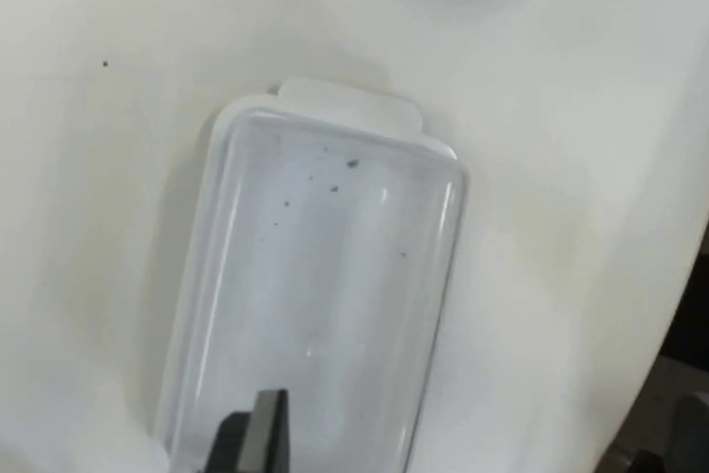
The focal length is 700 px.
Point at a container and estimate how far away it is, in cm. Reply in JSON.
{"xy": [333, 188], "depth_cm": 29.2}
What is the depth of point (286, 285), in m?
0.295
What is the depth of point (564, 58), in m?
0.297
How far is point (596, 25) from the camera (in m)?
0.297
